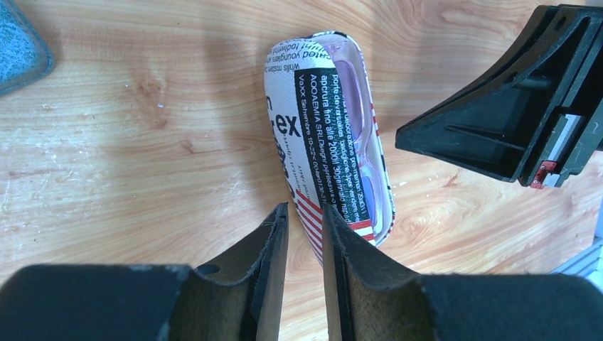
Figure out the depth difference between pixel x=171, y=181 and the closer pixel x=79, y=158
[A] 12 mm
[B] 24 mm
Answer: B
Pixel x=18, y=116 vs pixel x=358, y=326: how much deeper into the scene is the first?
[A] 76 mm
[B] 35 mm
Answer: A
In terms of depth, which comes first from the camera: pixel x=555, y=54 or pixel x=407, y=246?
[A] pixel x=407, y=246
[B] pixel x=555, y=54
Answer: B
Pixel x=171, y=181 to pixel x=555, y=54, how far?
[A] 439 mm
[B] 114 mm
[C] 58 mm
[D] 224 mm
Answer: D
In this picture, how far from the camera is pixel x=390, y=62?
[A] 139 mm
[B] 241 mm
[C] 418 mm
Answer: B
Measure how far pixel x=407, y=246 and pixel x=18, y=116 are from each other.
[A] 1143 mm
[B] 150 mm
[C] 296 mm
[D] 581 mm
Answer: C
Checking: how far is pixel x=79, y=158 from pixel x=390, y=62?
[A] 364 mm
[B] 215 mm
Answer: B
